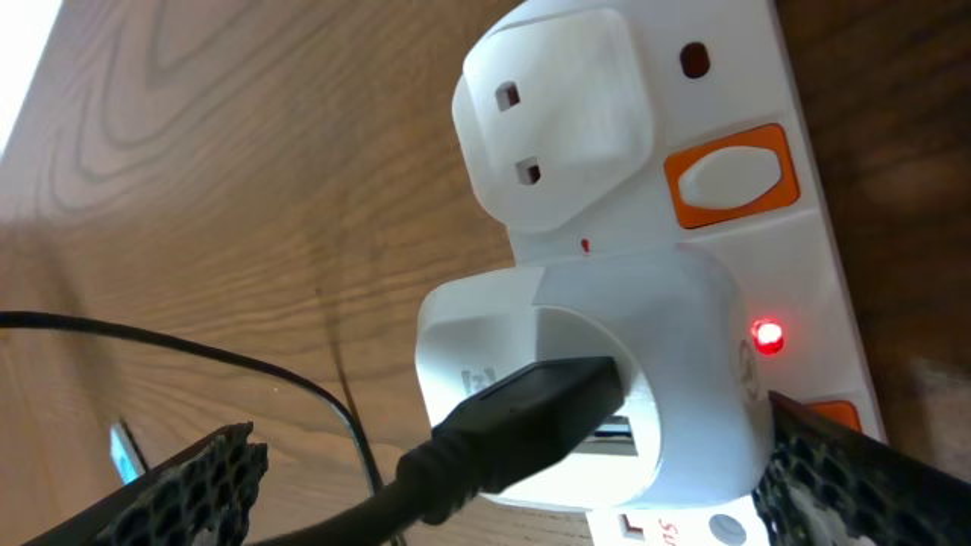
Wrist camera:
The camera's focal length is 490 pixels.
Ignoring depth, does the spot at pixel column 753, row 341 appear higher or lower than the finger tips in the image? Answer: Higher.
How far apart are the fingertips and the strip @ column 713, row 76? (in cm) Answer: 8.4cm.
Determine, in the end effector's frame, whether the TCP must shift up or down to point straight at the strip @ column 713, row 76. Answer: Up.
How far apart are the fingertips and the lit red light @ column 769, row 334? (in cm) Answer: 6.0cm.
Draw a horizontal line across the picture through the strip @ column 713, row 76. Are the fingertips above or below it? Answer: Below.
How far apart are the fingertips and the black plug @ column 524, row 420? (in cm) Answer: 3.9cm.
